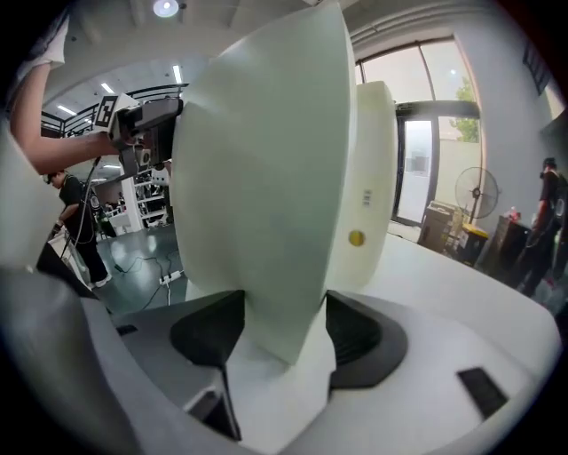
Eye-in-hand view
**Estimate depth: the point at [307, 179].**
7 centimeters

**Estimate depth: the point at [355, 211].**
18 centimeters

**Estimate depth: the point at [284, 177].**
7 centimeters

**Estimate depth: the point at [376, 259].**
19 centimeters

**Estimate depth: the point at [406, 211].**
232 centimeters

